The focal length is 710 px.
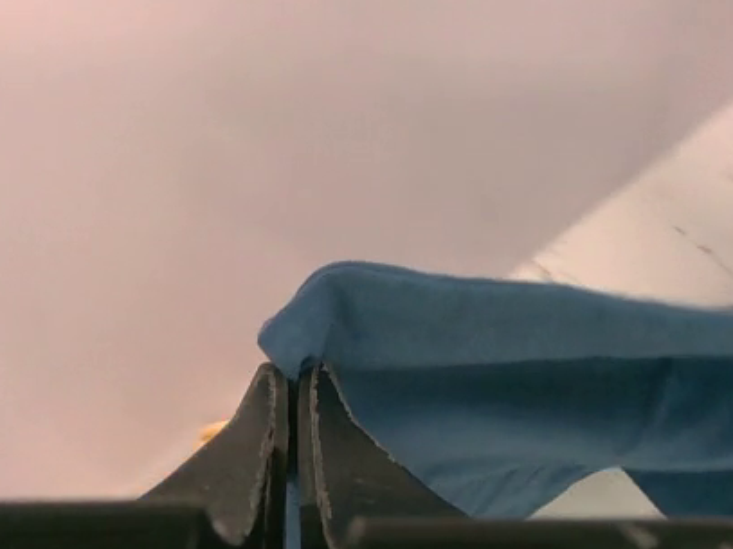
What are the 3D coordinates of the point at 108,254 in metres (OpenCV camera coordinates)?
(-0.153, -0.012, 0.407)

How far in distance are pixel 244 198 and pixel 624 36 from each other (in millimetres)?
282

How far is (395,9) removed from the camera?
15.38 inches

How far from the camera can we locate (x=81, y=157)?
0.36 m

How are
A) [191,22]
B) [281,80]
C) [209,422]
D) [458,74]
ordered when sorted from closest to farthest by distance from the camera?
1. [191,22]
2. [281,80]
3. [458,74]
4. [209,422]

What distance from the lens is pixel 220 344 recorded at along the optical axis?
516mm

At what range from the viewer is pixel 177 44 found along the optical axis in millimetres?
341

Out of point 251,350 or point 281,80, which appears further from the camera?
point 251,350

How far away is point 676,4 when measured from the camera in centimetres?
49.9

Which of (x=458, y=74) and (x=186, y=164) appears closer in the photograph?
(x=186, y=164)

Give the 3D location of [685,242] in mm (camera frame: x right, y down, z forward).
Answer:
(250, -25, 578)

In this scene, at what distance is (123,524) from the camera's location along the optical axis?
0.107 feet

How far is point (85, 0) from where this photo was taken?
0.31 metres

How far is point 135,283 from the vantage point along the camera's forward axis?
1.422 feet

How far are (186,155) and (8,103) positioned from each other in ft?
0.32

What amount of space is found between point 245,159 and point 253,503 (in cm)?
35.1

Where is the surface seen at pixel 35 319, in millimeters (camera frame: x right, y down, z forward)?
(-202, 27, 413)

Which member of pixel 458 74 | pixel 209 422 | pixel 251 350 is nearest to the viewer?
pixel 458 74

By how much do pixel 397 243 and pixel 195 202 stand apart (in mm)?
173

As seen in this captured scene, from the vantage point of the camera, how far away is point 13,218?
0.36 metres

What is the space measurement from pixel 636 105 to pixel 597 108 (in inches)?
1.62

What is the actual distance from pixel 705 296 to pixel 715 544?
1.872ft

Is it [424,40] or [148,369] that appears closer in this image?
[424,40]
